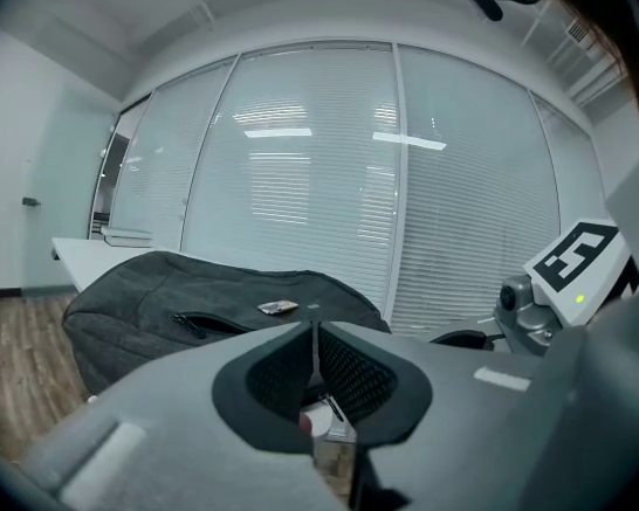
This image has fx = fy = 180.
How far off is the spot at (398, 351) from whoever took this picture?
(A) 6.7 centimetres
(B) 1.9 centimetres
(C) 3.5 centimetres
A

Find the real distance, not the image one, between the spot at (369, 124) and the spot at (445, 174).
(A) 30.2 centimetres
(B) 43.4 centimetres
B

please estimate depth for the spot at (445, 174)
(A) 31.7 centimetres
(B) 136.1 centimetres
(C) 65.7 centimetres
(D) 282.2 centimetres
C

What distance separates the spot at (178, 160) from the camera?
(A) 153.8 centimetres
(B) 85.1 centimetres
B

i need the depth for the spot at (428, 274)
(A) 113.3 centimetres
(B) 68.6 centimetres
B

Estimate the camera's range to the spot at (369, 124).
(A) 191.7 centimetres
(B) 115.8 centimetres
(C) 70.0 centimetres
C

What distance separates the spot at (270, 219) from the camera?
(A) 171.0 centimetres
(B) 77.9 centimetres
B

